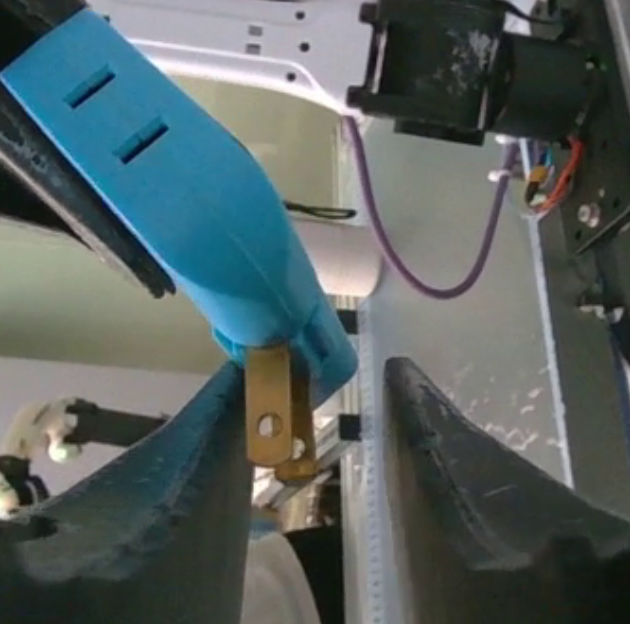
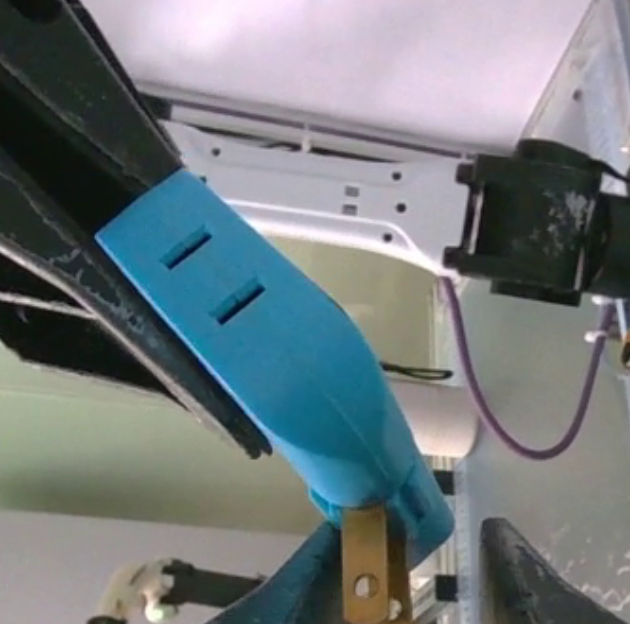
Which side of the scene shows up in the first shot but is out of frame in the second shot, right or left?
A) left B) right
B
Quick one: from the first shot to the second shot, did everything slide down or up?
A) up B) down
B
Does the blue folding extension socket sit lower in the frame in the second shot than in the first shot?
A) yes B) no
A
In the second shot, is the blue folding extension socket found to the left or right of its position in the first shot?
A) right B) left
A
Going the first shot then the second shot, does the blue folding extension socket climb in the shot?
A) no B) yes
A
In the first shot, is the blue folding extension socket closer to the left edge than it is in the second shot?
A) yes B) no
A
